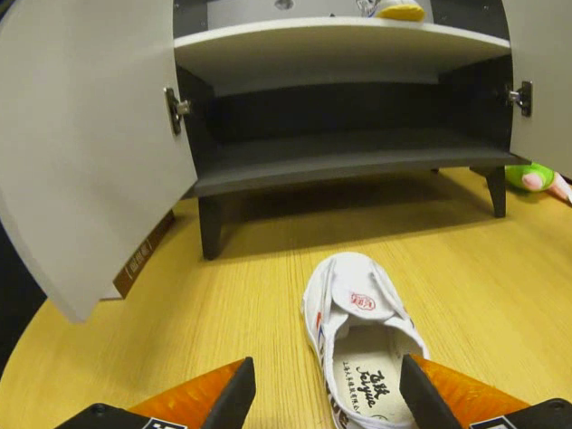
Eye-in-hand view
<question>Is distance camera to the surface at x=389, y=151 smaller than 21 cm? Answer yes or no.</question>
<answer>no</answer>
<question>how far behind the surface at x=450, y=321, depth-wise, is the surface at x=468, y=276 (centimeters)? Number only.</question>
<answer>5.1</answer>
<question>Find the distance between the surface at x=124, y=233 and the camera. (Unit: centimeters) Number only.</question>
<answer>19.2</answer>
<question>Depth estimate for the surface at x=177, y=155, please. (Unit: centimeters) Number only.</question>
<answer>30.7</answer>
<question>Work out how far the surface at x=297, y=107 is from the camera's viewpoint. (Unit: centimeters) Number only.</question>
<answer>53.6</answer>
